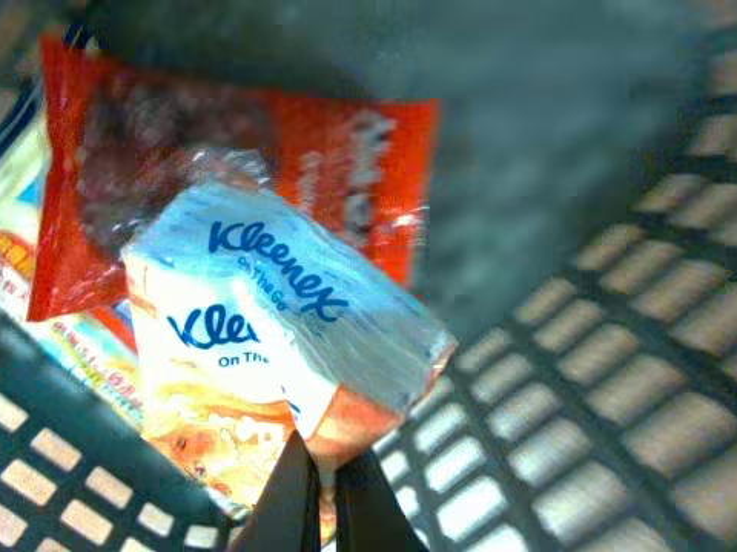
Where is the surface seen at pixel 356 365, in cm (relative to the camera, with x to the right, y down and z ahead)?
(-0.2, 1.4, 7.7)

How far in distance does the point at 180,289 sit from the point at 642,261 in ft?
0.621

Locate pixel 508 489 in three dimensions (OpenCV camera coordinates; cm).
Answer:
(5.0, 7.7, 18.1)

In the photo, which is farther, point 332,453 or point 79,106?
point 79,106

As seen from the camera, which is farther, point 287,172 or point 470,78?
point 470,78

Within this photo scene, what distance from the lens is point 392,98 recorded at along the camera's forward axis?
22.7 centimetres

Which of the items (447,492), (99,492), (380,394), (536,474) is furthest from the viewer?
(99,492)

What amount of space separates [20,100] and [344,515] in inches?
8.84

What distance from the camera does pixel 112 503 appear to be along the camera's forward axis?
256 mm

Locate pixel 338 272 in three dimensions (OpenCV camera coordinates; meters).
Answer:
(-0.005, -0.001, 0.088)

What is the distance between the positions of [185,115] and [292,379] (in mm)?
149

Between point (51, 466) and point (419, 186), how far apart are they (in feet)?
0.765

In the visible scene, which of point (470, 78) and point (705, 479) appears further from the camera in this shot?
point (470, 78)

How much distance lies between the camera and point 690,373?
6.44 inches

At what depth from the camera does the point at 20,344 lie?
0.837ft

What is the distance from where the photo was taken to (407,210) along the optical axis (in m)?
0.225

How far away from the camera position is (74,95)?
0.181 meters

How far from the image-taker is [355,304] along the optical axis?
0.084m

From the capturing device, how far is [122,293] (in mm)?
193

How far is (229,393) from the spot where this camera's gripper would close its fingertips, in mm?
22

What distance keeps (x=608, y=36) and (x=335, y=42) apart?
0.390ft

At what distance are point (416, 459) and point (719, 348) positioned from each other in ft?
0.406

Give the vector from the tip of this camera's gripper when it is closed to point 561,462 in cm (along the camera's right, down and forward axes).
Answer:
(7.3, 3.0, 7.9)

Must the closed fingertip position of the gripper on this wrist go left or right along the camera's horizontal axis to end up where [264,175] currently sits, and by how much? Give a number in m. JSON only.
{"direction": "left", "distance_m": 0.033}

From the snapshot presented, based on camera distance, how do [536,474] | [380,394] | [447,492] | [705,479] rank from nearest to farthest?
[380,394] < [705,479] < [536,474] < [447,492]

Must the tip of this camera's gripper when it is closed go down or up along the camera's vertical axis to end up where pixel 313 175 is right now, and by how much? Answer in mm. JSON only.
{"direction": "up", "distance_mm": 75}

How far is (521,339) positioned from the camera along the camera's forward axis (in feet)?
0.755
